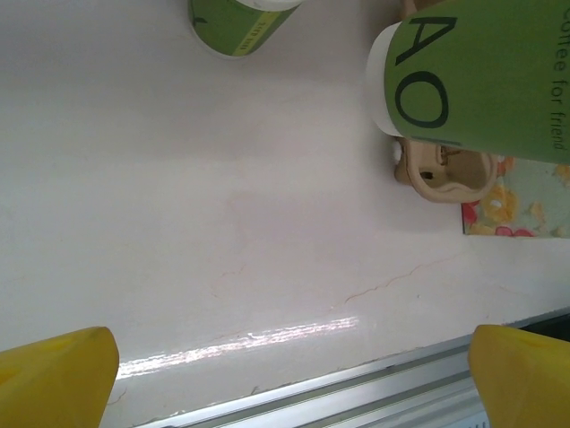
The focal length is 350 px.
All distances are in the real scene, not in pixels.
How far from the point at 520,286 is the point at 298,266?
11.71 inches

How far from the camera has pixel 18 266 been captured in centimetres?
23.8

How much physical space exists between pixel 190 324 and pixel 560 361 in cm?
25.5

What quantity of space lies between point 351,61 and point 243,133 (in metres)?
0.135

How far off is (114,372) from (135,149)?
20.7cm

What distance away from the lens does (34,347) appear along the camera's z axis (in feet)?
0.259

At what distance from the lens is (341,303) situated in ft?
1.086

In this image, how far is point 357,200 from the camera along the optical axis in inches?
13.37

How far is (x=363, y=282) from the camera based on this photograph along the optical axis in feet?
1.118

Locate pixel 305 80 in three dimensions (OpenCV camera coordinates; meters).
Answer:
(0.018, -0.122, 0.321)

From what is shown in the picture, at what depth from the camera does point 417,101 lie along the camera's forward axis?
0.159 meters

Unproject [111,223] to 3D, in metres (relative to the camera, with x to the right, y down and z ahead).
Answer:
(-0.128, 0.007, 0.260)

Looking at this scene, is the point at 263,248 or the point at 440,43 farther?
the point at 263,248

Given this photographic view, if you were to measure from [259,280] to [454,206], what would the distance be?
9.26 inches

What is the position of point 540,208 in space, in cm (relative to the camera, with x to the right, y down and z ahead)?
(22.9, -0.5, 31.0)

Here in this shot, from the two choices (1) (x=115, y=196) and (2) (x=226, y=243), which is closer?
(1) (x=115, y=196)

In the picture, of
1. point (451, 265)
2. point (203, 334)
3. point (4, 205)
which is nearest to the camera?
point (4, 205)

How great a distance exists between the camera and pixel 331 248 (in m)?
0.328

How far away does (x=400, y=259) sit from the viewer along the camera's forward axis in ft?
1.172

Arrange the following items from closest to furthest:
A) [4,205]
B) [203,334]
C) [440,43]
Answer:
[440,43], [4,205], [203,334]

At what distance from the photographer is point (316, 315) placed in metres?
0.322

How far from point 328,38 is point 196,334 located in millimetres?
290
